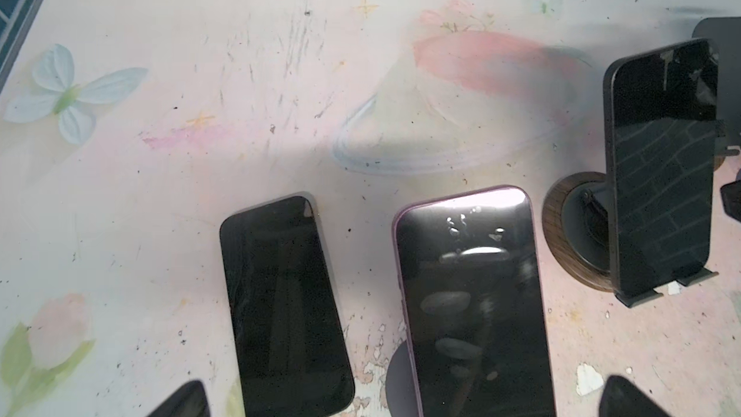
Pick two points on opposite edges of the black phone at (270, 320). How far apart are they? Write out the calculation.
Real size ≈ 7.3 cm
Edges: (232, 329), (336, 305)
Size in the image = √((336 − 232)² + (329 − 305)²) = 107 px
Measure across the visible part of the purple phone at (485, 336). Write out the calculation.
Real size ≈ 7.0 cm
Edges: (410, 347), (545, 329)
Size in the image = √((545 − 410)² + (347 − 329)²) = 136 px
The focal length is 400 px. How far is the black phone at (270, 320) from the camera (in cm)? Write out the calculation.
Depth = focal length × real size / size in the image = 400 × 7.3 / 107 = 27.3 cm
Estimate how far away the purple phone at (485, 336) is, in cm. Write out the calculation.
Depth = focal length × real size / size in the image = 400 × 7.0 / 136 = 20.6 cm
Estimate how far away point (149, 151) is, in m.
0.345
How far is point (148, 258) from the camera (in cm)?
30.6
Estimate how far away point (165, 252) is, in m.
0.308
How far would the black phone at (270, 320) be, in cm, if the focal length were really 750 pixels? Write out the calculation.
Depth = focal length × real size / size in the image = 750 × 7.3 / 107 = 51.2 cm
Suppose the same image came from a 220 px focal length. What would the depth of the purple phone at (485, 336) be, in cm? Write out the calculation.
Depth = focal length × real size / size in the image = 220 × 7.0 / 136 = 11.3 cm
